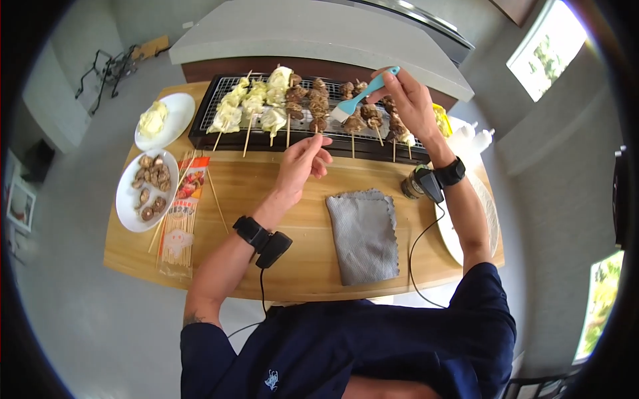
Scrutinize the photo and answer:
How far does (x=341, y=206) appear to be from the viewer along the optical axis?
1.396 ft

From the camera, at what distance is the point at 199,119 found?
0.39 meters

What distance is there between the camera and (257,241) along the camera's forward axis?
0.33m

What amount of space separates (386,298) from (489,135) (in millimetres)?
609

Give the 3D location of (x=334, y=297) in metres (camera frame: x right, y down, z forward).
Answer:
(0.034, 0.195, 0.371)

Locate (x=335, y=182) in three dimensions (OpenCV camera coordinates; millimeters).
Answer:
(41, -36, 452)

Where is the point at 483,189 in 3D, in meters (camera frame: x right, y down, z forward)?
(0.553, -0.032, 0.514)

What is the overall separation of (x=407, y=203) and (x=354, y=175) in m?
0.15

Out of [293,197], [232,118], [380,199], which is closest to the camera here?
[293,197]

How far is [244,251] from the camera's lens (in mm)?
311

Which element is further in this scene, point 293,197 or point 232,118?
point 232,118

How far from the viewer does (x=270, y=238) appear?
1.083 ft

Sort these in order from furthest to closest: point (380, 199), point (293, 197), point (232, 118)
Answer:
point (380, 199) > point (232, 118) > point (293, 197)

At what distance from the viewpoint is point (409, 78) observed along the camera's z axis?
25.0 cm

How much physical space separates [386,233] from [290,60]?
0.59 m

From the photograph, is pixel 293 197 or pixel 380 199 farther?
pixel 380 199

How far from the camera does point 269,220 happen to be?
335 mm

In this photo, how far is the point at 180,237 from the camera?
0.34 meters

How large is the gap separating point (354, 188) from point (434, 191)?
0.602 ft

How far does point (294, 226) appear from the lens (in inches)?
16.01

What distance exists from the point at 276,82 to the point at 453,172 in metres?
0.41

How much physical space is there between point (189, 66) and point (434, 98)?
969 mm
